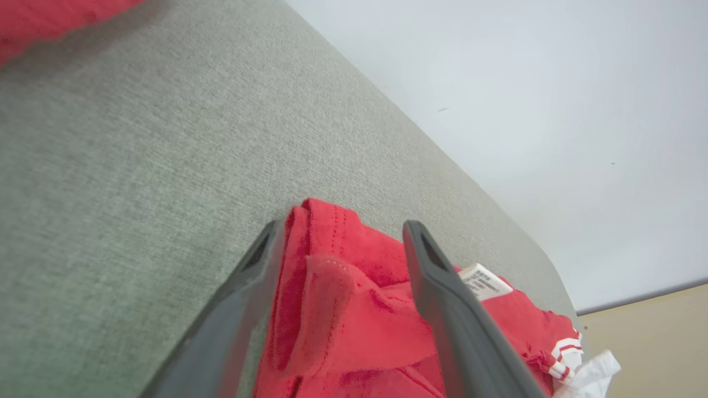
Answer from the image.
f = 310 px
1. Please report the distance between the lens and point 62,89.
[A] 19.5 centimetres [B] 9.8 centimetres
[B] 9.8 centimetres
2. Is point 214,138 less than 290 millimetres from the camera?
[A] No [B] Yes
[B] Yes
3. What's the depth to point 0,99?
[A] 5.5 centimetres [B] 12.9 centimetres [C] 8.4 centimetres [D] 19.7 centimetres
[C] 8.4 centimetres
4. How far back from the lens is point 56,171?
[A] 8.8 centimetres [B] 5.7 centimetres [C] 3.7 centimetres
[A] 8.8 centimetres
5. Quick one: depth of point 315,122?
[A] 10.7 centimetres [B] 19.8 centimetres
[B] 19.8 centimetres
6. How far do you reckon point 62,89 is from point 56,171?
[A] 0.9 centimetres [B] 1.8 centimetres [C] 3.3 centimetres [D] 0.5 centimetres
[C] 3.3 centimetres
